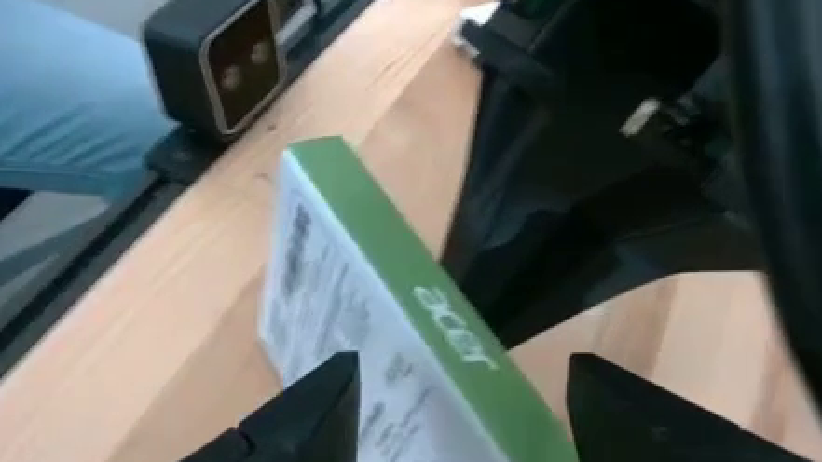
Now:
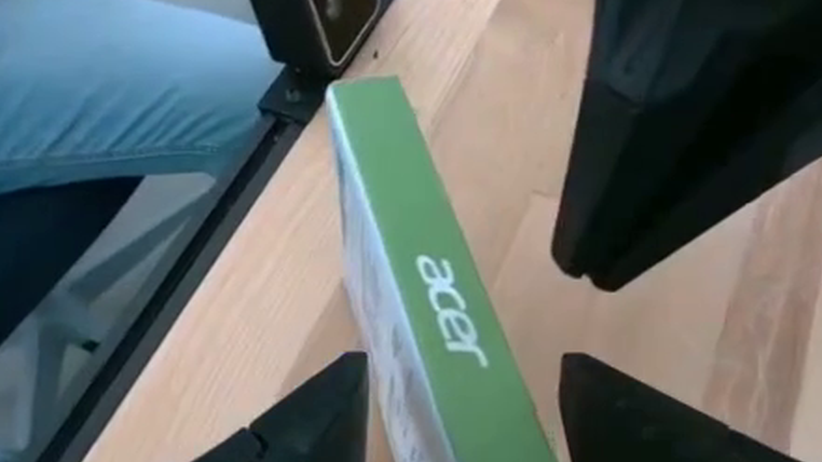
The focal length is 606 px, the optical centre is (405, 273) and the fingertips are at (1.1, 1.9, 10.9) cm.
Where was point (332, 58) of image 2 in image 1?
[225, 126]
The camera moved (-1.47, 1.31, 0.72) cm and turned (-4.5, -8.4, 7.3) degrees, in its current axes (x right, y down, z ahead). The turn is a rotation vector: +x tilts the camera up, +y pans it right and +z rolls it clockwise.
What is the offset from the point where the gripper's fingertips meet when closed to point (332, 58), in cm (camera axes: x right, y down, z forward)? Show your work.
Match in image 1: (225, 126)
Lens distortion: small
With the camera's turn undone = (225, 126) rotated by (4.5, 8.4, -7.3) degrees = (296, 99)
Shift in y = 99 - 58 = 41 px
Pixels from centre = 99 - 273 = -174 px
Depth = (focal length · move down - pixels from centre · move ahead) / shift = (606 · 1.31 - (-174) · 0.72) / 41 = (793.86 - (-125.28)) / 41 = 919.14 / 41 = 22.4 cm
Right of the camera = (x - centre x) · depth / focal length = (332 - 405) · 22.4 / 606 = -2.7 cm
Down from the camera = (y - centre y) · depth / focal length = (58 - 273) · 22.4 / 606 = -7.9 cm
From the fingertips = (right, down, depth) - fingertips = (-2.7, -7.9, 22.4) - (1.1, 1.9, 10.9) = (-3.8, -9.8, 11.5) cm
Is that point where the fingertips would close? no
